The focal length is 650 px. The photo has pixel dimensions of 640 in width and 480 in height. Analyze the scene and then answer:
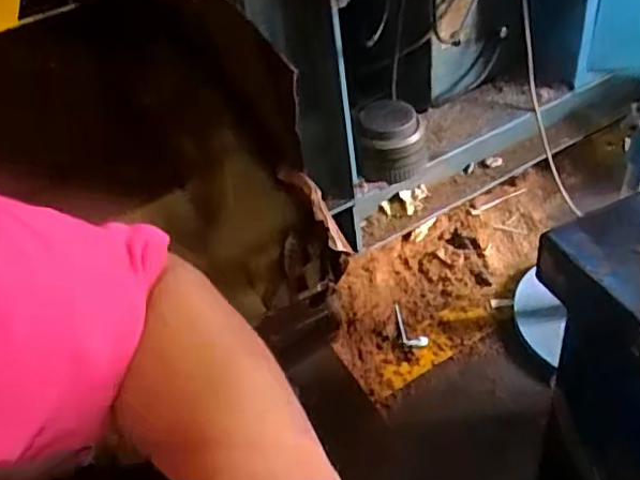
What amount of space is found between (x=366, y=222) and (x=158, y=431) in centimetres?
106.8

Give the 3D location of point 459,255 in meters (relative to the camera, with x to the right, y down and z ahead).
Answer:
(0.296, 0.033, 1.370)

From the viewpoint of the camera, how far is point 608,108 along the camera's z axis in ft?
4.928

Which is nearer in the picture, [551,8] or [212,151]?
[212,151]

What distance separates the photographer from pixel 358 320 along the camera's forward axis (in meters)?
1.271

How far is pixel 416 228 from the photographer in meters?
1.382

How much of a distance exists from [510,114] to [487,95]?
0.405 feet

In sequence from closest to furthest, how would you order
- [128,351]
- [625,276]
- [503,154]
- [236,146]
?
[128,351], [625,276], [236,146], [503,154]

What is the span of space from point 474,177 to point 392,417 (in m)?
0.566

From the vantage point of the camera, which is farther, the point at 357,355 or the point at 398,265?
the point at 398,265

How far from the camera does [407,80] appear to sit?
4.819 ft

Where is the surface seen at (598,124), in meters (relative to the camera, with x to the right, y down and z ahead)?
(0.678, -0.280, 1.548)

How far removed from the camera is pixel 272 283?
1009 millimetres

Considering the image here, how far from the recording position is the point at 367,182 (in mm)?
1241

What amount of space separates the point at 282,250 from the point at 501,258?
1.918ft

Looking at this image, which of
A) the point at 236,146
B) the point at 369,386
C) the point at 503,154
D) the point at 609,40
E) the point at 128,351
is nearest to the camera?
the point at 128,351

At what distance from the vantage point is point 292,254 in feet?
3.129

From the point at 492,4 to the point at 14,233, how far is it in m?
1.265

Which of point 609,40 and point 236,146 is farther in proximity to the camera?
point 609,40

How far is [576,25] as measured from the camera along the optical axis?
4.404ft

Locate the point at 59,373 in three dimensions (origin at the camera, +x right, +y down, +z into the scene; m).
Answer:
(-0.106, 0.054, 0.272)

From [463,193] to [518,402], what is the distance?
0.480 meters

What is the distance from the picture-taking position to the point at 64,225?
12.32 inches
